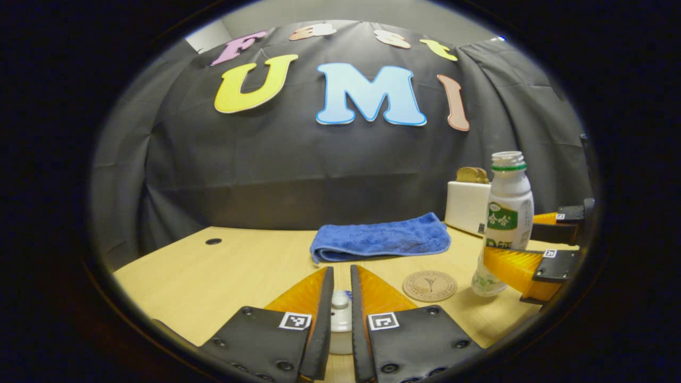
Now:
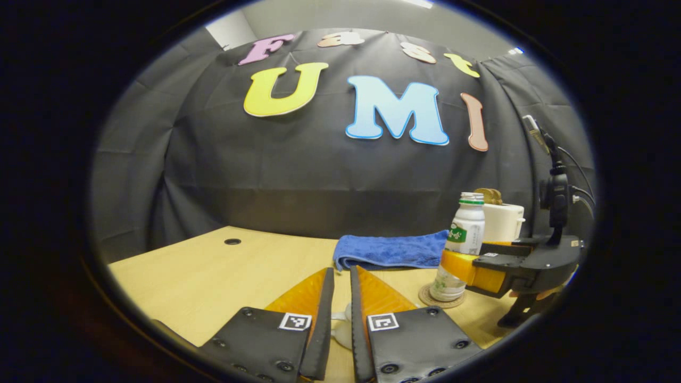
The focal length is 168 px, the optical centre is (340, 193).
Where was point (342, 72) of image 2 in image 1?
[313, 62]
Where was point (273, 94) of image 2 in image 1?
[243, 90]
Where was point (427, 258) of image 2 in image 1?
[411, 245]
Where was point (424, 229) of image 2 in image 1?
[407, 213]
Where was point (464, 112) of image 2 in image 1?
[442, 93]
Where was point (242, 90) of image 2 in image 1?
[213, 89]
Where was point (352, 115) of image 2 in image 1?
[323, 102]
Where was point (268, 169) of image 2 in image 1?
[241, 164]
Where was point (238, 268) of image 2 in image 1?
[218, 267]
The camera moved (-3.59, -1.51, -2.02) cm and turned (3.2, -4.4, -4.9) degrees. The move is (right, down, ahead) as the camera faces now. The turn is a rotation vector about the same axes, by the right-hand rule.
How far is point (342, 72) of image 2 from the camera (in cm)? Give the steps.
In image 1: (313, 62)
Lens distortion: too large to triangulate
Depth ≈ 54.9 cm
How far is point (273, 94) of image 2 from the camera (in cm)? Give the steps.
In image 1: (243, 90)
Lens distortion: too large to triangulate
Depth ≈ 54.0 cm
